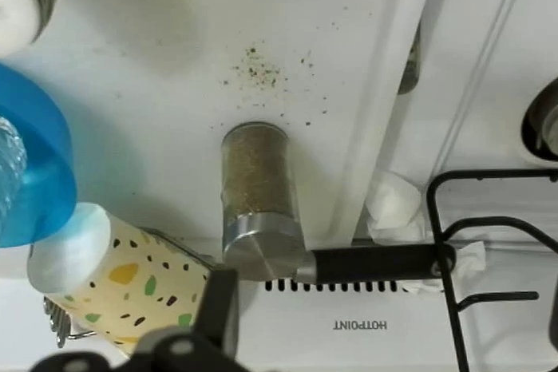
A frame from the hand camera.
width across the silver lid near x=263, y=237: 4.3 centimetres
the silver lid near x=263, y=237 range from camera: 30.7 centimetres
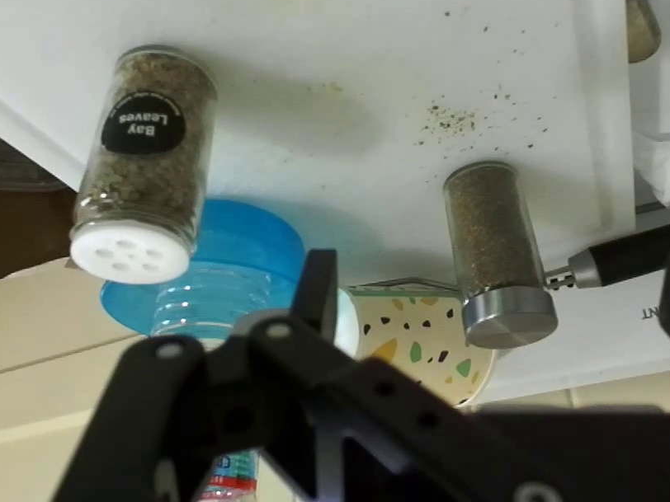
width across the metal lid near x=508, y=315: 4.2 centimetres
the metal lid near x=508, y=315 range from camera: 27.6 centimetres
